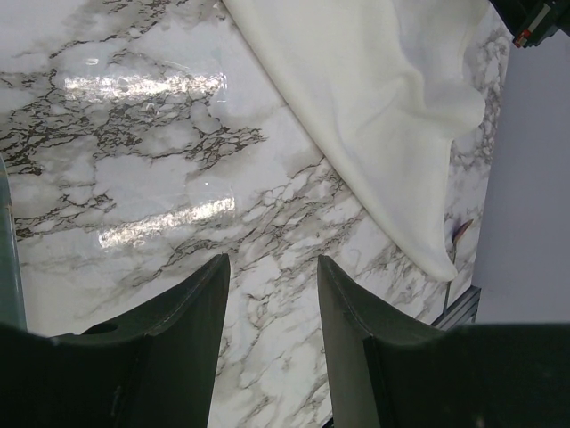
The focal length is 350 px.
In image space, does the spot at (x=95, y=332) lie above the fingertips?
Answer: no
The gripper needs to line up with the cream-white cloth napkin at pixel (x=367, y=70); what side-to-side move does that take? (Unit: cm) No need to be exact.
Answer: 8 to the right
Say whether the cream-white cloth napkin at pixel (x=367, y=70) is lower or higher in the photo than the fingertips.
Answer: higher
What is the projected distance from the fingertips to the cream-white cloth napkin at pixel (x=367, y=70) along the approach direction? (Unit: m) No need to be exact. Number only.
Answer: 0.25
